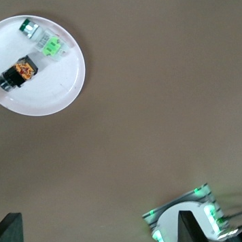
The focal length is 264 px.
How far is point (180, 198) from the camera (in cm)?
70.3
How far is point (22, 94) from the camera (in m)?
0.504
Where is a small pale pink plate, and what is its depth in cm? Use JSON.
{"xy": [58, 92], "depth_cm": 51.2}
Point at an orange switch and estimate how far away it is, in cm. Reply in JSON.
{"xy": [19, 72], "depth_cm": 45.4}
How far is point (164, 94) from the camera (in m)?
0.547
